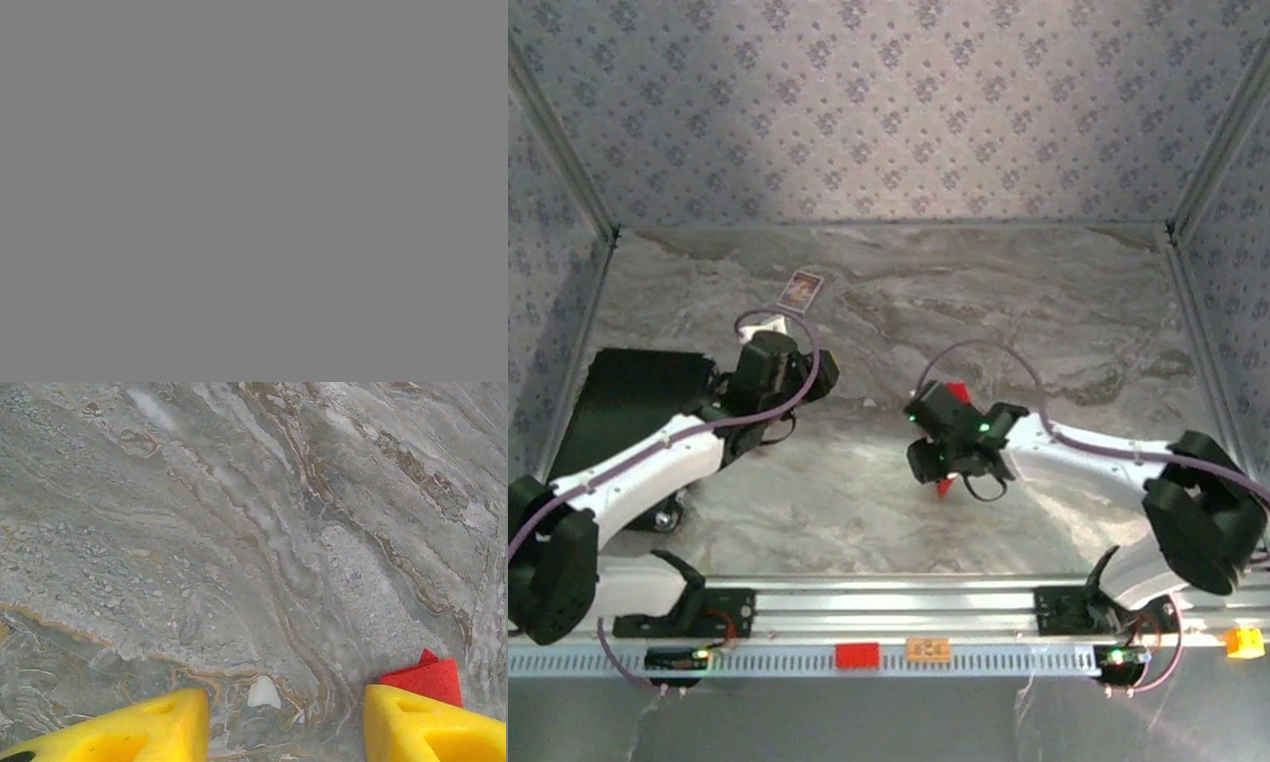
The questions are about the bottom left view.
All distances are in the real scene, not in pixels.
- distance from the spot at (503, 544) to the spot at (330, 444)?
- As the crow flies, the spot at (503, 544) to the spot at (330, 444) is 222 millimeters.
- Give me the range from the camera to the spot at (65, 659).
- The range from the camera to the spot at (65, 659) is 198 millimeters.
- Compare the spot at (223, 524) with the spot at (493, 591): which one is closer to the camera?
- Between the spot at (223, 524) and the spot at (493, 591), the lens is nearest to the spot at (223, 524).
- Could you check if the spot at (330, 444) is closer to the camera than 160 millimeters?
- No.
